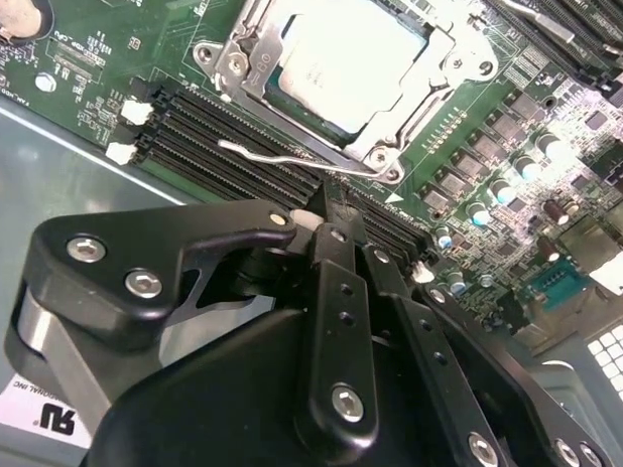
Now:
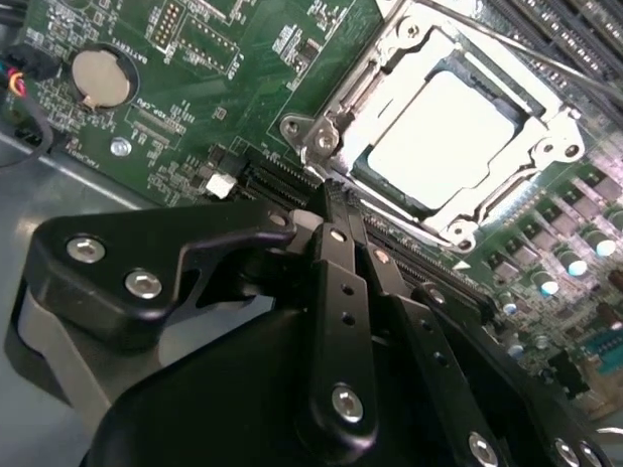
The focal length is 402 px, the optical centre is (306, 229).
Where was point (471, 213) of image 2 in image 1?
[392, 139]
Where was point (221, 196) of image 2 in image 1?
[137, 124]
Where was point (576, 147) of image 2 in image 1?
[489, 64]
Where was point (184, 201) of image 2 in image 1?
[115, 138]
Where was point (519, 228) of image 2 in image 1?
[445, 156]
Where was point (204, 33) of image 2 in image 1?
out of view
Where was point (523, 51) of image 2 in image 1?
out of view
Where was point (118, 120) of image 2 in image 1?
[39, 54]
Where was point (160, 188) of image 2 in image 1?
[90, 125]
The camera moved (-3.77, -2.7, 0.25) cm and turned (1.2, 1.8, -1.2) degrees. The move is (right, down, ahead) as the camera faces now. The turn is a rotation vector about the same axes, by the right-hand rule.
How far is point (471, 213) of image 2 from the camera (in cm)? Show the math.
Match in image 1: (392, 139)
Lens distortion: small
With the camera's turn undone = (392, 139) rotated by (-1.2, -1.8, 1.2) degrees = (380, 150)
Parallax in x = 380 - 471 = -91 px
Pixels from centre = 380 - 306 = 74 px
Depth = (focal length × move right - pixels from centre × move ahead) / parallax = (402 × (-3.77) - 74 × 0.25) / (-91) = (-1515.54 - 18.5) / (-91) = -1534.04 / (-91) = 16.9 cm
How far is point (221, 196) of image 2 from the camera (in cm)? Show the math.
Match in image 1: (137, 124)
Lens distortion: small
With the camera's turn undone = (137, 124) rotated by (-1.2, -1.8, 1.2) degrees = (125, 128)
Parallax in x = 125 - 221 = -96 px
Pixels from centre = 125 - 306 = -181 px
Depth = (focal length × move right - pixels from centre × move ahead) / parallax = (402 × (-3.77) - (-181) × 0.25) / (-96) = (-1515.54 - (-45.25)) / (-96) = -1470.29 / (-96) = 15.3 cm
